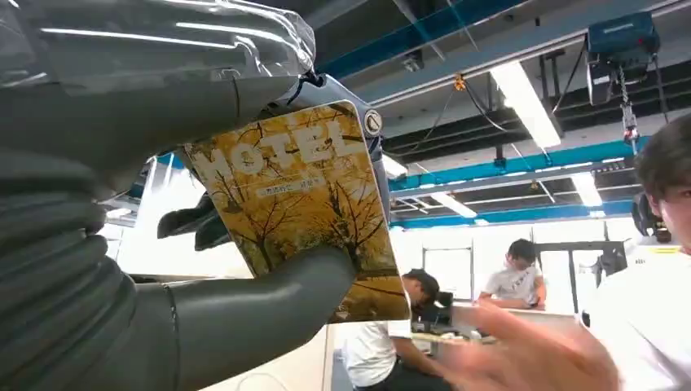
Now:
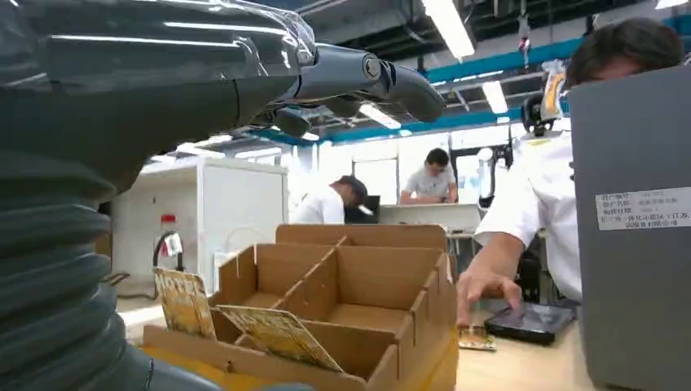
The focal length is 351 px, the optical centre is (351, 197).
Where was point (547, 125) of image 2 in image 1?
[674, 229]
